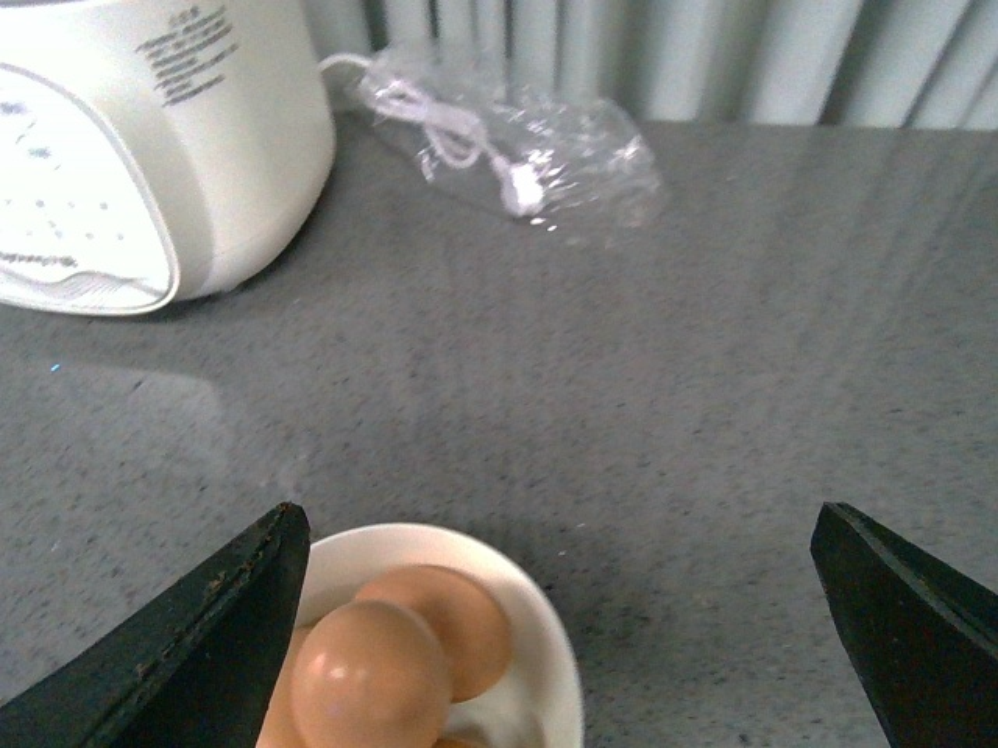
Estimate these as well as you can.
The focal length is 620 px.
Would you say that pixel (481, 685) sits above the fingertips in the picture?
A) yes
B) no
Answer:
B)
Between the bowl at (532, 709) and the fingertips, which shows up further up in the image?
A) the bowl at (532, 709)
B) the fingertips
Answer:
B)
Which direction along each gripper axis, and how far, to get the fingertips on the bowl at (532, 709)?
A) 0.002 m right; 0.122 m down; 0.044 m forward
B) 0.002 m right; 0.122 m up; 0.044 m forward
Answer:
A)
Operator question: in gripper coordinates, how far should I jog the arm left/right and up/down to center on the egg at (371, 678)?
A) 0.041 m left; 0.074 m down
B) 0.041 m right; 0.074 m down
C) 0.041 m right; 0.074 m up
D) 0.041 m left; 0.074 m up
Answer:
A)
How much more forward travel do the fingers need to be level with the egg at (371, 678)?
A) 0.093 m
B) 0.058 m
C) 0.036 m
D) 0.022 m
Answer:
D)
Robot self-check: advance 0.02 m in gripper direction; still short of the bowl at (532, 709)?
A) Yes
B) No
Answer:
A)
